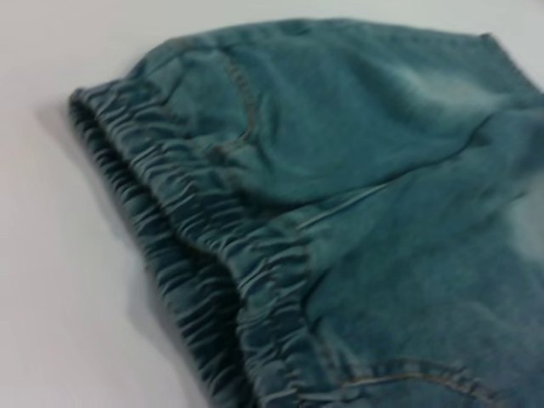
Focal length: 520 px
How far away does the point at x=414, y=300 sit from the point where this was shot?

28.9 centimeters

From where this photo was taken, how far away is the point at x=286, y=354?

22.3 centimeters

Would you say the point at x=471, y=59 is behind the point at x=507, y=296, depth-wise, from the camera's view? (Y/N)

Y

If I'm looking through this camera, how far away is the point at x=310, y=235?

27.7 centimeters

I want to know how far the point at x=414, y=300 is from the point at x=39, y=311.

19.1 centimeters

Is it the point at x=39, y=311 or the point at x=515, y=50 that's farther from the camera?

the point at x=515, y=50

How far off is the point at x=515, y=50 from the point at x=507, y=296?

38.4 centimeters

